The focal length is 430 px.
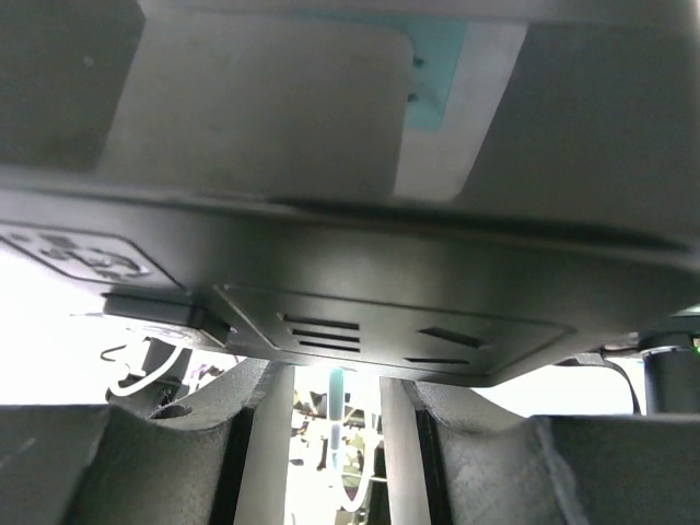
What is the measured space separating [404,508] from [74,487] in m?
0.064

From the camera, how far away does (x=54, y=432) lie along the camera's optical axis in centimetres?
3.3

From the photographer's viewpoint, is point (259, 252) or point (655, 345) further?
point (655, 345)

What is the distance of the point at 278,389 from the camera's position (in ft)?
0.302

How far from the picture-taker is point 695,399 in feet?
0.766

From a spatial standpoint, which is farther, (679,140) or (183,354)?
(183,354)

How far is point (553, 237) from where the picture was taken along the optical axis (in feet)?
0.120

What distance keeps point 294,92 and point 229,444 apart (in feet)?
0.140

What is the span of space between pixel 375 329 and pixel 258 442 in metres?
0.029

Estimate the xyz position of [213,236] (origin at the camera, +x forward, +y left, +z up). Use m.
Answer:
(0.043, 0.014, 0.003)

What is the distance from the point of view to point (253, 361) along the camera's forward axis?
100mm

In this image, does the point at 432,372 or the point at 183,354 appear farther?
the point at 183,354

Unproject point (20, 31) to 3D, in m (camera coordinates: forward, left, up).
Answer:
(0.043, 0.033, 0.024)

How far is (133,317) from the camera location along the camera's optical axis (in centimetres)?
6.3

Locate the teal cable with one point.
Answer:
(334, 399)

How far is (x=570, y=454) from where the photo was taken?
32mm

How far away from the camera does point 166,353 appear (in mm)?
604
